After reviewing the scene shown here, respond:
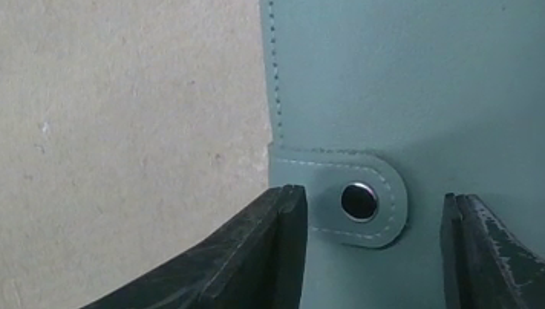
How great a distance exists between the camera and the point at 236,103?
0.202 m

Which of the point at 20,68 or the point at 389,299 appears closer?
the point at 389,299

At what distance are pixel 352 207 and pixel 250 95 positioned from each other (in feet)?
0.188

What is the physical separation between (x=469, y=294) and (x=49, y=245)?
0.175 meters

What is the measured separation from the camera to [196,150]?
211 millimetres

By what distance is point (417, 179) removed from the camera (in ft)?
0.494

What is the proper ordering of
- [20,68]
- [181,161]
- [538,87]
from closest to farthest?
[538,87]
[181,161]
[20,68]

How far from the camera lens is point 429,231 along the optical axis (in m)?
0.152

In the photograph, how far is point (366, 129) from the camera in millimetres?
154

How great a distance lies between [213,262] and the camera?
4.05 inches

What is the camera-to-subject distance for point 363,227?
15.6 cm

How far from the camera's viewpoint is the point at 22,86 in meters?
0.237

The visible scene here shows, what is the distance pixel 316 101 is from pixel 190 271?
0.227 ft

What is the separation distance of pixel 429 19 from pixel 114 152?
0.120m

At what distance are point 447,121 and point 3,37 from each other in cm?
15.9

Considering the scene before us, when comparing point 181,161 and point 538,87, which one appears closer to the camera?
point 538,87

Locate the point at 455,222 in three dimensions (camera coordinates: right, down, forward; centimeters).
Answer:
(3.4, 1.3, 12.0)

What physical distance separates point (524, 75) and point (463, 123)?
1.7 centimetres

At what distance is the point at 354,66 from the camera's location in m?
0.153

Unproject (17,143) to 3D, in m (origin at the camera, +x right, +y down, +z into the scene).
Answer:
(-0.083, -0.005, 0.242)

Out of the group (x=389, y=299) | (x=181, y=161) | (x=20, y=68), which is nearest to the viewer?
(x=389, y=299)

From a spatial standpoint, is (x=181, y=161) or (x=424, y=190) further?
(x=181, y=161)

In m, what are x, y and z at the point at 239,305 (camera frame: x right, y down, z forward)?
(-0.004, 0.020, 0.095)
